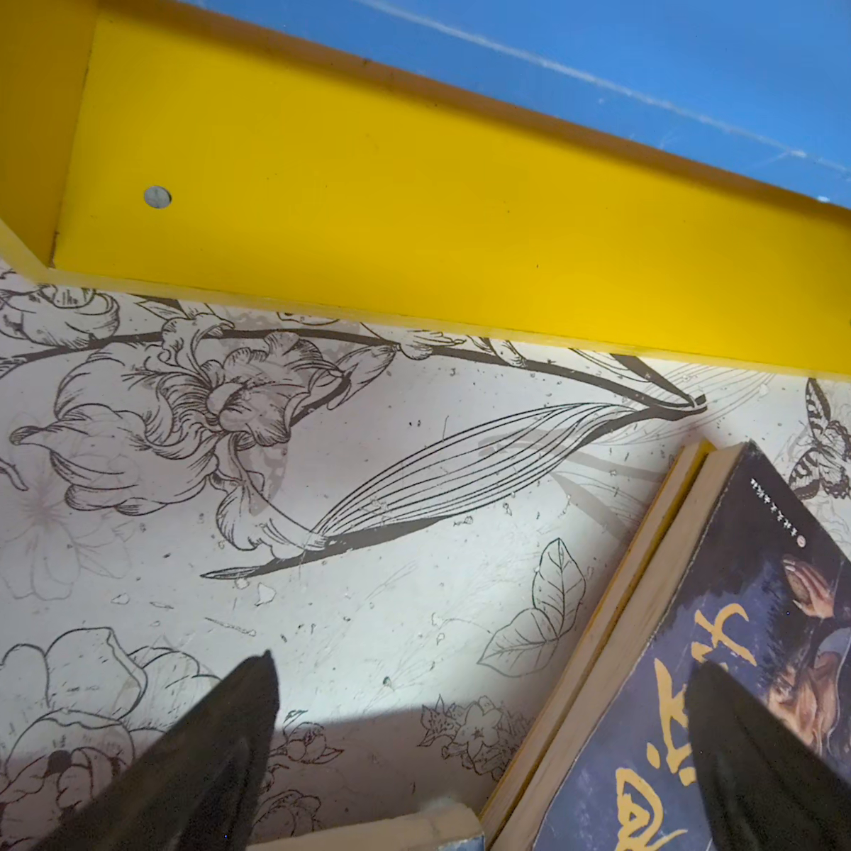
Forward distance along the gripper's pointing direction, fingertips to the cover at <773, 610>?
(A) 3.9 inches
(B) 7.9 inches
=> (A) 3.9 inches
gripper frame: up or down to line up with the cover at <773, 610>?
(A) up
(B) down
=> (B) down
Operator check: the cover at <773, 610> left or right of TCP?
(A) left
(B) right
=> (B) right
